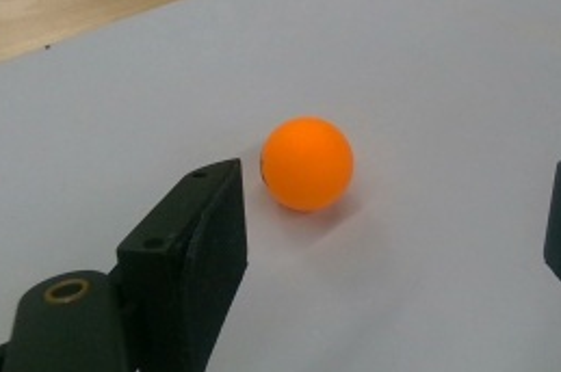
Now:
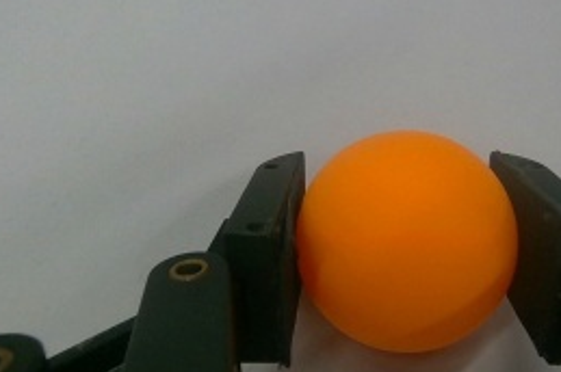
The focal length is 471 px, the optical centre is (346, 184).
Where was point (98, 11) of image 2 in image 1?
[133, 69]
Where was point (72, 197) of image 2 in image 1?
[132, 160]
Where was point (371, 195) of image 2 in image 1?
[291, 139]
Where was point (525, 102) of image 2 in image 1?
[369, 122]
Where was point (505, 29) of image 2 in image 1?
[362, 87]
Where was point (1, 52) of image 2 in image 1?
[76, 89]
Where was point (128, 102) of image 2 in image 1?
[158, 116]
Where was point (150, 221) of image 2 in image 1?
[177, 171]
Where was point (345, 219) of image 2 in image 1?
[280, 149]
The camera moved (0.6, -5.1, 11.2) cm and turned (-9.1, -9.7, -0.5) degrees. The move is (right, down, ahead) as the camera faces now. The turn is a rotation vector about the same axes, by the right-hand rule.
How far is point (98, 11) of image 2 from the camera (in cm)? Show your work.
Match in image 1: (133, 69)
Lens distortion: small
Corrected for the turn = (133, 69) rotated by (9.1, 9.7, 0.5) degrees = (216, -6)
Disparity in x = 216 - 98 = 118 px
Pixels from centre = 216 - 346 = -130 px
Depth = (focal length * move right - pixels from centre * move ahead) / disparity = (471 * 0.6 - (-130) * 11.2) / 118 = (282.6 - (-1456)) / 118 = 1738.6 / 118 = 14.7 cm
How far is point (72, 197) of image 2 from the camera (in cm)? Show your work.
Match in image 1: (132, 160)
Lens distortion: small
Corrected for the turn = (132, 160) rotated by (9.1, 9.7, 0.5) degrees = (219, 86)
Disparity in x = 219 - 72 = 147 px
Pixels from centre = 219 - 346 = -127 px
Depth = (focal length * move right - pixels from centre * move ahead) / disparity = (471 * 0.6 - (-127) * 11.2) / 147 = (282.6 - (-1422.4)) / 147 = 1705 / 147 = 11.6 cm
